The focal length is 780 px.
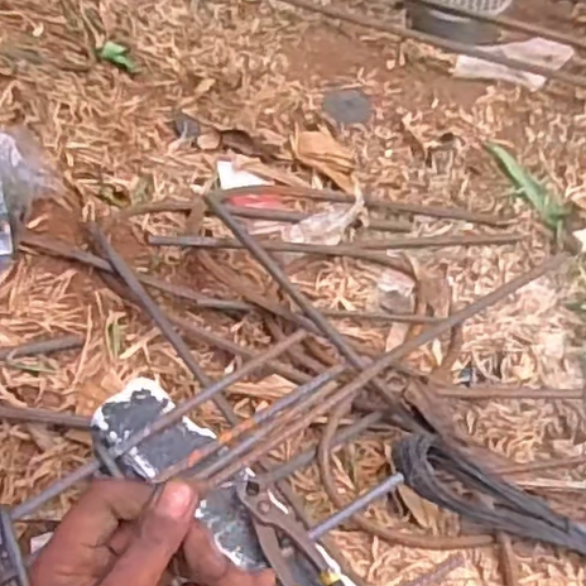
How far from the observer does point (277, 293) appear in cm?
103.9

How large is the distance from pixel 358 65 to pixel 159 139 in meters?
0.408

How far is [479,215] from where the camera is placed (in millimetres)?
1250

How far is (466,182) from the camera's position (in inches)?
50.67

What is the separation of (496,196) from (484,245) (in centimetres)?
10.0

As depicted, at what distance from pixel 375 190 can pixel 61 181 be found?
18.82 inches

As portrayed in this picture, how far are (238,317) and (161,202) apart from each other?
200 mm

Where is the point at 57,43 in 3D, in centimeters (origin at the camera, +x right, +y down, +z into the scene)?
(-37.7, -39.3, 128.2)

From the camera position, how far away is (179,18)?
145.8cm

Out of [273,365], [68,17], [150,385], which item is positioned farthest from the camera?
[68,17]

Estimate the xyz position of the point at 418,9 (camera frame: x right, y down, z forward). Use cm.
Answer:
(21.8, -49.7, 150.4)

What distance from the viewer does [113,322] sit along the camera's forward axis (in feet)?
3.112

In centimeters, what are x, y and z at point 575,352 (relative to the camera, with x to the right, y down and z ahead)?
(38.4, 8.6, 110.7)

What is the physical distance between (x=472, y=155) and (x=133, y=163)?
1.803 feet

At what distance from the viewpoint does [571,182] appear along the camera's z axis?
128.9 centimetres

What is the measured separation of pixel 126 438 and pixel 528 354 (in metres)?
0.647

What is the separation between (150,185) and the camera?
3.641 ft

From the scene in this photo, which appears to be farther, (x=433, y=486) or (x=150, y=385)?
(x=433, y=486)

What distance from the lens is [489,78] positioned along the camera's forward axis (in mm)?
1432

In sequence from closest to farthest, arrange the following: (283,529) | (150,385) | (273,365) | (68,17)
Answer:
(283,529)
(150,385)
(273,365)
(68,17)

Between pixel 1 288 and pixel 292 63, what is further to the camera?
pixel 292 63

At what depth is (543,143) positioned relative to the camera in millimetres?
1356

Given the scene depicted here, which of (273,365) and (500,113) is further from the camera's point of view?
(500,113)
